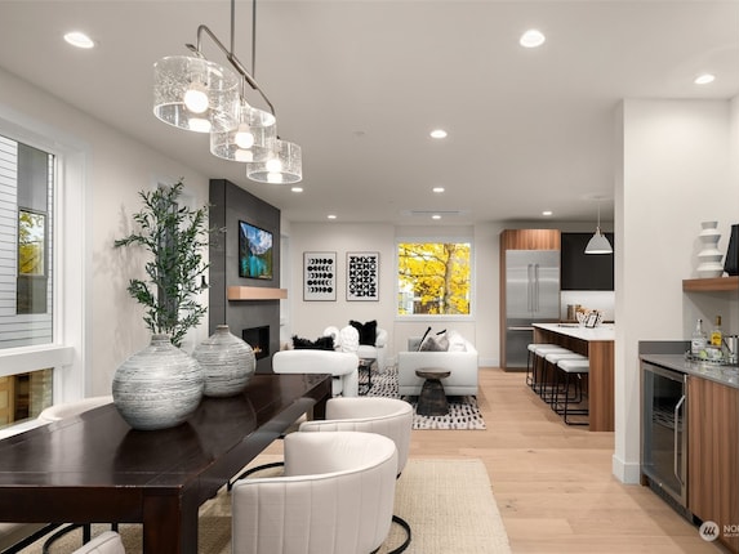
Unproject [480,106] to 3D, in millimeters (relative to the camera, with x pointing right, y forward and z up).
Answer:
(781, 3466, 1201)

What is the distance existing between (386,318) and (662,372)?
6.13 m

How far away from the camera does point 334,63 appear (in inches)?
113

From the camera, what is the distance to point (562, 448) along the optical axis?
4024mm

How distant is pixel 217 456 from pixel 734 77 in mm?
3472

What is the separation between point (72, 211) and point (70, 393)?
1.35m

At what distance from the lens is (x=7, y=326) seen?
3.30 metres

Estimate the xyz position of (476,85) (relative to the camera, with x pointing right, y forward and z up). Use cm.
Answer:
(68, 312, 121)

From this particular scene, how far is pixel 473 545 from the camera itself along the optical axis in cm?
247

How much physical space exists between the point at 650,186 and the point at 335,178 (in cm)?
336

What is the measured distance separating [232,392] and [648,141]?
10.0 ft

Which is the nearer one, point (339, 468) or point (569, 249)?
point (339, 468)

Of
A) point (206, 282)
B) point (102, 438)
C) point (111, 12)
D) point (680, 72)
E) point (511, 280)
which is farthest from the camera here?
point (511, 280)

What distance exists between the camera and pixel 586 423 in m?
4.83

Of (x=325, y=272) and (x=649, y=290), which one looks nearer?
(x=649, y=290)

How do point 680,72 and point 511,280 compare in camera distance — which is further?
point 511,280

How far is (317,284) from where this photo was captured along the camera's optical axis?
905 centimetres

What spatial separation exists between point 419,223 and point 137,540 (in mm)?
7021

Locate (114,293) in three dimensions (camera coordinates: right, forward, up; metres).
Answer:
(-2.09, 4.13, -0.13)

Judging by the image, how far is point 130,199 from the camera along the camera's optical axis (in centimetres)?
437

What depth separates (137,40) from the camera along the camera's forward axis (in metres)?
2.66

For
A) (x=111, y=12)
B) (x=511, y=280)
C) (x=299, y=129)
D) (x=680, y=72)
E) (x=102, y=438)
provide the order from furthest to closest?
(x=511, y=280)
(x=299, y=129)
(x=680, y=72)
(x=111, y=12)
(x=102, y=438)

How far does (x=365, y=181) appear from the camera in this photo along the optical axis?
5812 mm
